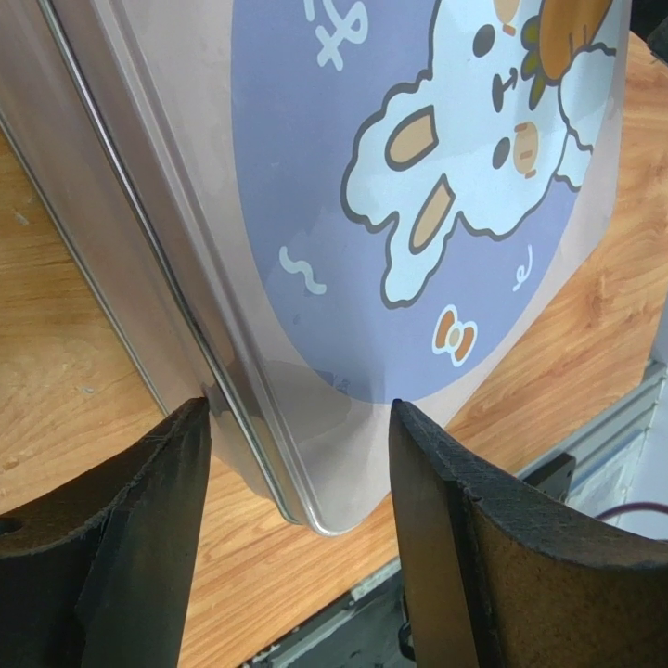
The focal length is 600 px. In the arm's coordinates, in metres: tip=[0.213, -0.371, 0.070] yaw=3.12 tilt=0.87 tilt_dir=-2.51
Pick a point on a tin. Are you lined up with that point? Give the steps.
Tin: pixel (314, 348)
Going straight down, the gripper lands at: (299, 416)
Error right in the picture ≈ -0.006 m (as if seen from straight overhead; perspective puts the point's pixel right of the landing spot)
Error up in the picture ≈ 0.024 m
Picture right, in the arm's axes = (cos(yaw), sin(yaw)) = (cos(3.12), sin(3.12)) = (-1.000, 0.022)
Picture up, in the arm's axes = (-sin(yaw), cos(yaw)) = (-0.022, -1.000)
Move = error right * picture right + error up * picture up = -0.006 * (-1.000, 0.022) + 0.024 * (-0.022, -1.000) = (0.005, -0.024) m
New position = tip + move = (0.213, -0.371) + (0.005, -0.024) = (0.218, -0.395) m
Length of the move = sqrt(0.005^2 + (-0.024)^2) = 0.025 m
Lined up (within 0.02 m)? 0.025 >= 0.02, so no
